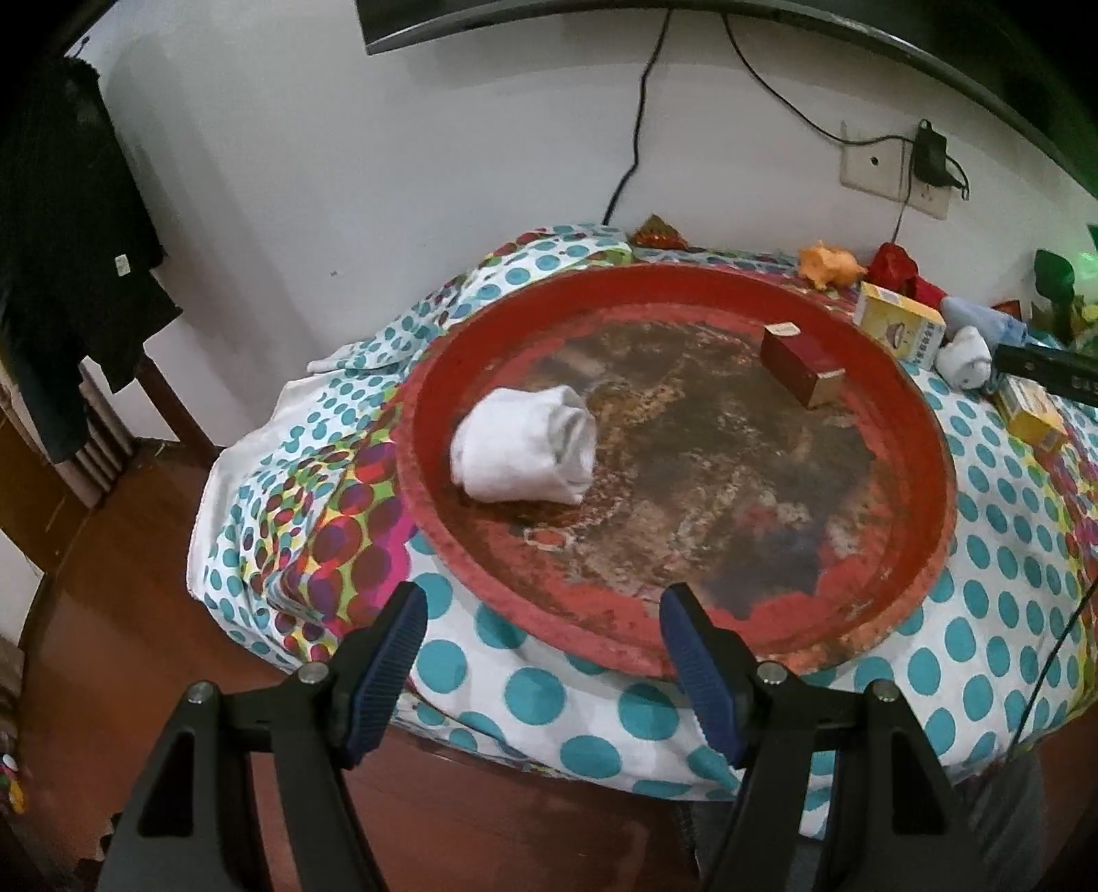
What's the depth to the red box at x=801, y=365 in millimeters?
230 millimetres
how wide the rolled white sock at x=524, y=452 is in millimeters?
52 millimetres
What's the depth to the red tray at x=439, y=383 in millimeters?
260 millimetres
Along its longest axis, how long is the rolled white sock at x=524, y=452 in millimeters?
76 millimetres
the depth at the rolled white sock at x=524, y=452 in millimeters?
179 millimetres
